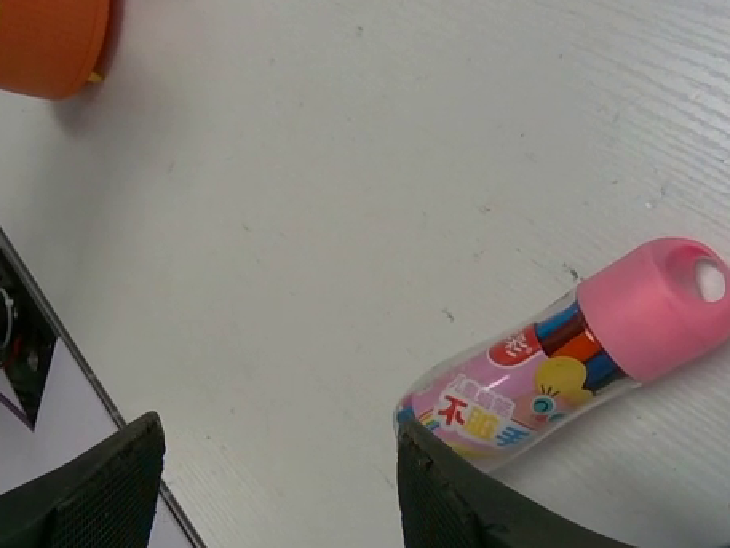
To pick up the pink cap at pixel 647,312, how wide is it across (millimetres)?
46 mm
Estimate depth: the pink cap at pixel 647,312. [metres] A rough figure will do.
0.20 m
